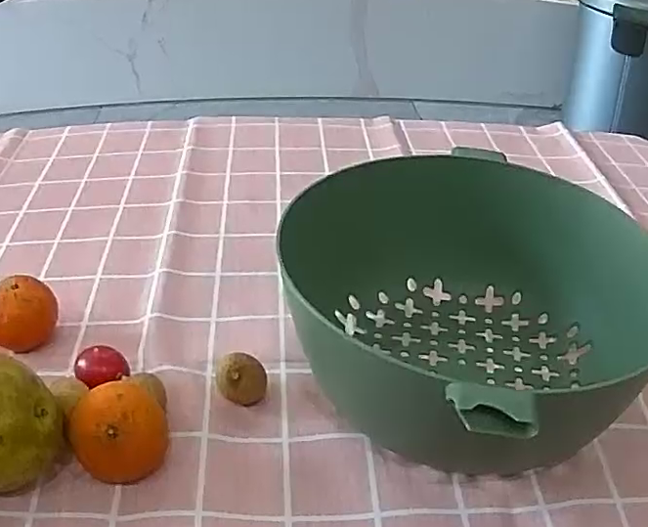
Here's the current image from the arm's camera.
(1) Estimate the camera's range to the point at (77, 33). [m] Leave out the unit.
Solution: 1.6
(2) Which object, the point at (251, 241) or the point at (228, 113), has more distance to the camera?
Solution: point at (228, 113)
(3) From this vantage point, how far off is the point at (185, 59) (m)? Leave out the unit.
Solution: 1.7
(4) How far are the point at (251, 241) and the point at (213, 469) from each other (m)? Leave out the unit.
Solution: 0.2
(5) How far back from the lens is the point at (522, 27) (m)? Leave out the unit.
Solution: 1.7
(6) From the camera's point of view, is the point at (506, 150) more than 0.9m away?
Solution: nope
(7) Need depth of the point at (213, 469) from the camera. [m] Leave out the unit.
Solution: 0.3
